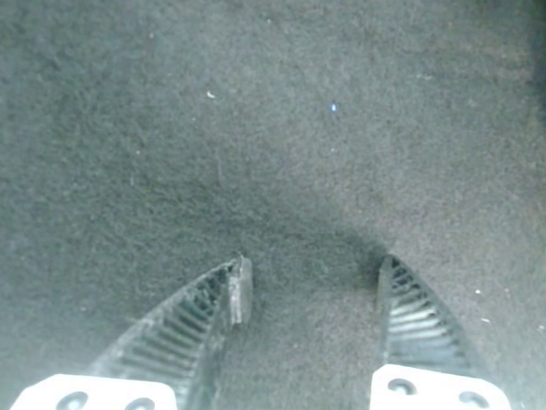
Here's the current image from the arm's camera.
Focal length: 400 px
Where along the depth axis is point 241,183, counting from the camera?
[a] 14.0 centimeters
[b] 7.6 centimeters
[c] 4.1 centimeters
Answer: [a]
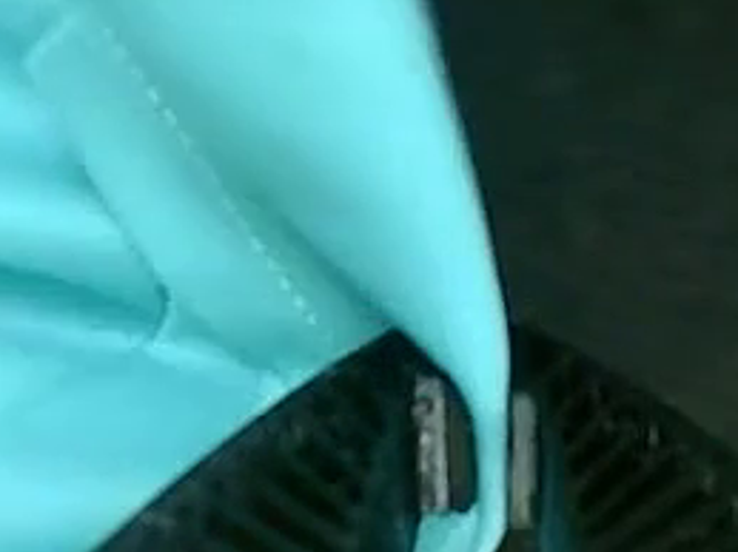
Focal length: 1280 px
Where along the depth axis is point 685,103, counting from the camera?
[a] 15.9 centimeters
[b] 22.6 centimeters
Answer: [a]
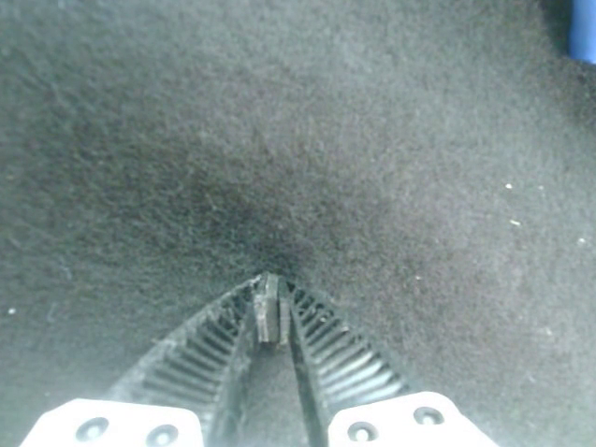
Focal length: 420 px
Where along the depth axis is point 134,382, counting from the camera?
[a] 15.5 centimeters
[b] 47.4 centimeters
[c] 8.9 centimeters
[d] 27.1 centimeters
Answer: [c]
